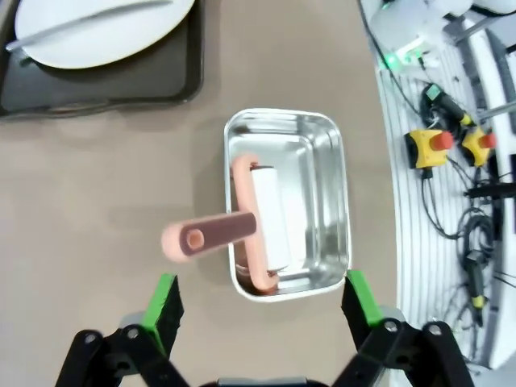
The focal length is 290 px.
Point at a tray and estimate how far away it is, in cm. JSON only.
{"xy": [300, 143], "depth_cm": 34.7}
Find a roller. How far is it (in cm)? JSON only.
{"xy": [259, 226], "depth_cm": 27.4}
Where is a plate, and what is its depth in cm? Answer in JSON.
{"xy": [102, 40], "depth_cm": 27.3}
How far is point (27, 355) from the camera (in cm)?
23.6
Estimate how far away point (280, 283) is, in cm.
30.8
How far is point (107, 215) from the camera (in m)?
0.284
